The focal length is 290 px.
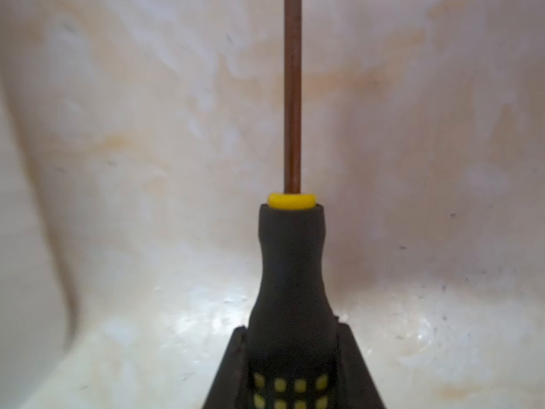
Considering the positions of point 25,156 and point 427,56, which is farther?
point 25,156

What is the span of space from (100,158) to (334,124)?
9.7 cm

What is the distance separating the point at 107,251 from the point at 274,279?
0.09 m

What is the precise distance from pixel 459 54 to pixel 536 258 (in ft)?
0.25

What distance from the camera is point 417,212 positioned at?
0.354 feet

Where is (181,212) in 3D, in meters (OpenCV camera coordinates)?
(-0.037, 0.003, 0.123)

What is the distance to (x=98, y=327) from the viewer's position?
0.465 feet

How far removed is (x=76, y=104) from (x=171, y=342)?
0.10 meters

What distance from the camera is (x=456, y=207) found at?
4.14 inches

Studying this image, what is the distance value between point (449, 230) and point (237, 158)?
8.5 cm

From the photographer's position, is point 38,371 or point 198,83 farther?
point 38,371

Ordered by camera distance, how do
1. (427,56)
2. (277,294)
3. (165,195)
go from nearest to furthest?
(277,294) < (427,56) < (165,195)

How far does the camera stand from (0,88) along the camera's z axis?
127 millimetres

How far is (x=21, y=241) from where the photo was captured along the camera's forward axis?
12.7 cm

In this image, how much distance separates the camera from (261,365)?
0.07m

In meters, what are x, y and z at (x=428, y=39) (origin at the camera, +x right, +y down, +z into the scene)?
(0.055, -0.054, 0.096)

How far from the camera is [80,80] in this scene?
12.1cm

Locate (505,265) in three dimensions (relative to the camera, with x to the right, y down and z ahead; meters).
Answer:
(0.088, 0.021, 0.106)

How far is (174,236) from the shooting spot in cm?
12.6

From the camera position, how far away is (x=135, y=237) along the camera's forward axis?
0.424ft

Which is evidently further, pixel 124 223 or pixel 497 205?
pixel 124 223

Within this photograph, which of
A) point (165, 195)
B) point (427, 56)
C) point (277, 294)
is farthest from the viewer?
point (165, 195)

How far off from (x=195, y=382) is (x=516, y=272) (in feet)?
0.46
